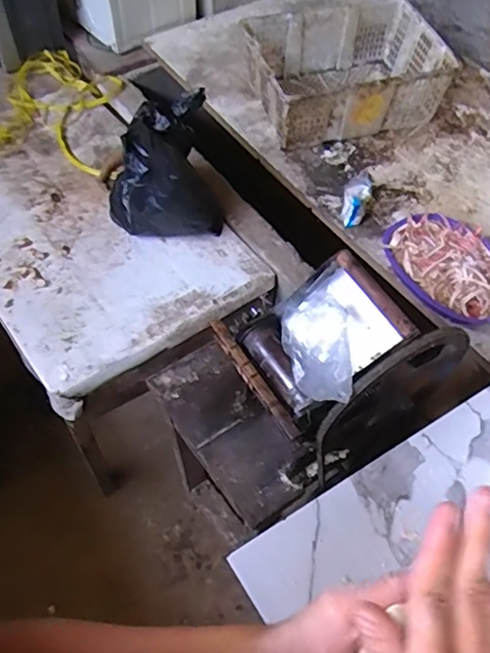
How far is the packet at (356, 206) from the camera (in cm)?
127.1
